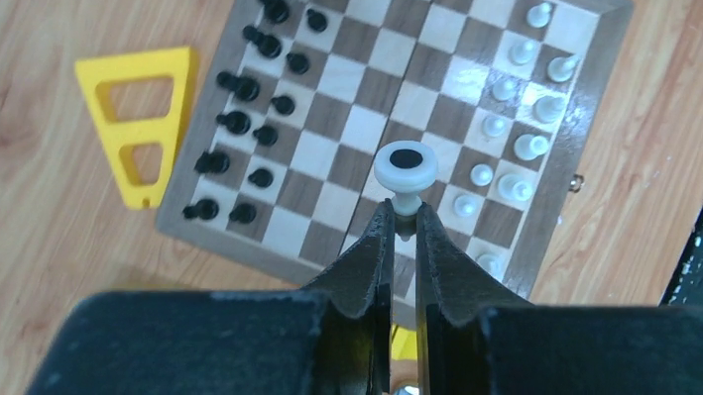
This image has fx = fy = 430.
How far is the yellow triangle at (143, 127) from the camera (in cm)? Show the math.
Physical span ≈ 12.4 cm
Edge pixels: (135, 54), (153, 207)
Apparent span = √((153 - 135)² + (207 - 54)²) = 154 px
Distance = focal length · physical span / apparent span = 430 · 12.4 / 154 = 34.6 cm
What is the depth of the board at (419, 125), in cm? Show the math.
Physical span ≈ 28.3 cm
Edge pixels: (217, 52), (570, 180)
Apparent span = √((570 - 217)² + (180 - 52)²) = 375 px
Distance = focal length · physical span / apparent span = 430 · 28.3 / 375 = 32.5 cm
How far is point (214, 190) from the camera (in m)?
0.326
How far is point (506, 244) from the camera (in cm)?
31.8
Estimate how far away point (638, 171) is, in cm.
33.9
